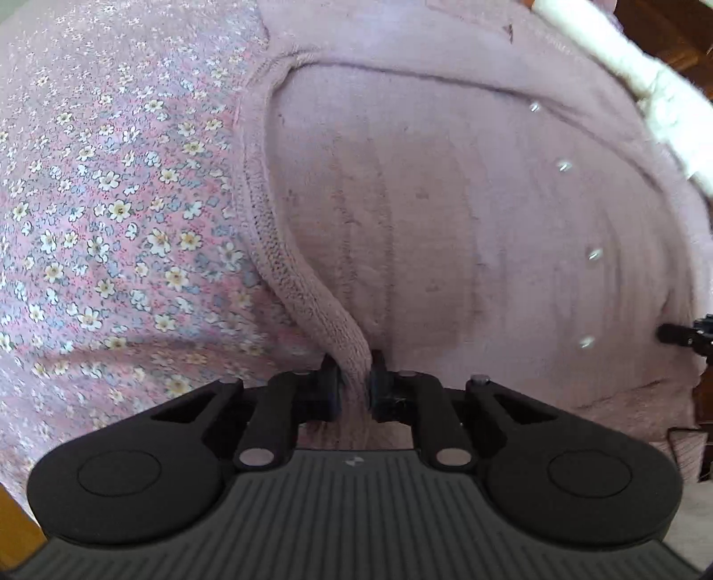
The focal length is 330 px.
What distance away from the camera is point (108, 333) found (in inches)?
4.58

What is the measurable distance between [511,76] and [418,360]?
0.930 ft

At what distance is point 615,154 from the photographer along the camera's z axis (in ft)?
0.84

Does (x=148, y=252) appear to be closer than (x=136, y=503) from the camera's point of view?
No

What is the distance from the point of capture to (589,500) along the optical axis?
0.129 ft

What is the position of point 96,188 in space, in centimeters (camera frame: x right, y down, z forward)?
(-13.3, -4.7, 12.7)

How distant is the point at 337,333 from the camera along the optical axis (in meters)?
0.12

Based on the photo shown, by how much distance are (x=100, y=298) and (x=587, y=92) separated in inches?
21.12

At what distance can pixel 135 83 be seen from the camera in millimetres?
154

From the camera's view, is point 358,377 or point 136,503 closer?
point 136,503

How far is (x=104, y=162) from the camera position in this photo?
0.434 ft

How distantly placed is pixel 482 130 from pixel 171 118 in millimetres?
199

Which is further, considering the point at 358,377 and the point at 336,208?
the point at 336,208

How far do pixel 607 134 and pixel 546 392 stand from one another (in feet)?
1.00

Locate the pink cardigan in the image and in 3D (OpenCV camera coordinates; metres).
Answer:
(445, 223), at (0.047, -0.031, 0.171)

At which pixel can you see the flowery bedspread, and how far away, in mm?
[111, 200], 128 mm

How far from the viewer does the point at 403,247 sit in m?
0.16

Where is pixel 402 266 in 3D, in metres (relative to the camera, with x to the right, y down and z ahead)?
(0.022, -0.007, 0.159)

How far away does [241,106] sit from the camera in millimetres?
160
